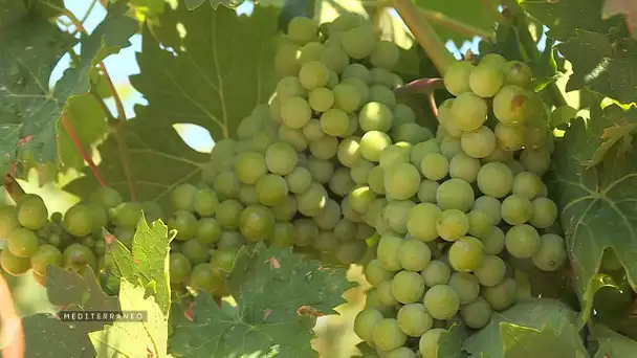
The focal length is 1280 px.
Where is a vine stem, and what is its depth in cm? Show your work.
Pixel: (82, 150)
Edge pixels: (62, 114), (105, 185)
Size in pixels = sqrt((105 - 62)**2 + (185 - 114)**2) = 83 px
Physical size ~ 3.6 cm
Depth = focal length * physical size / size in pixels = 1280 * 3.6 / 83 = 55.5 cm
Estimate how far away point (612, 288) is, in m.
0.479
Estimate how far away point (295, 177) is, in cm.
52.5
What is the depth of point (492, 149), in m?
0.487
